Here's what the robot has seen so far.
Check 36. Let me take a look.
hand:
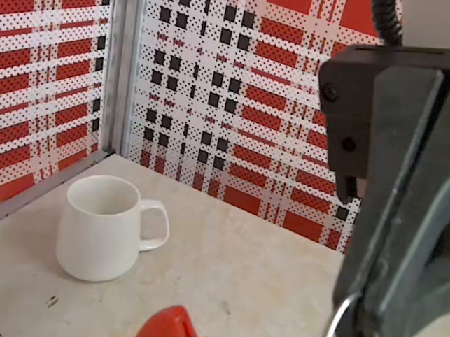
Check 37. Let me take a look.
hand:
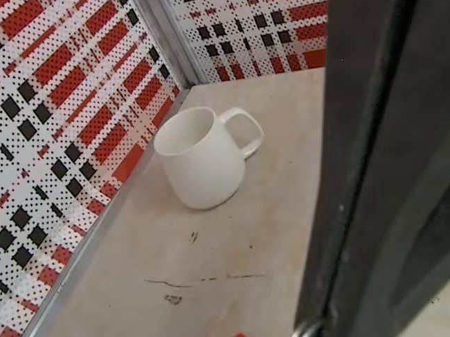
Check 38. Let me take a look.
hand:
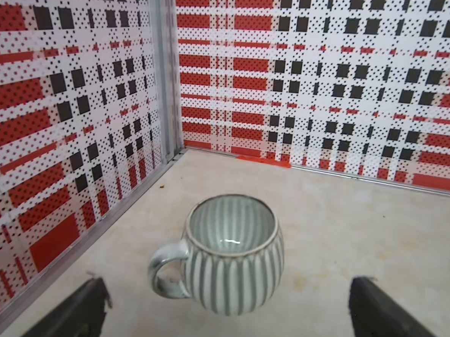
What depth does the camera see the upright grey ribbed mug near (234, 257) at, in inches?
8.0 inches
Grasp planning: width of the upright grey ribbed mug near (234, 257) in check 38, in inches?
3.7 inches
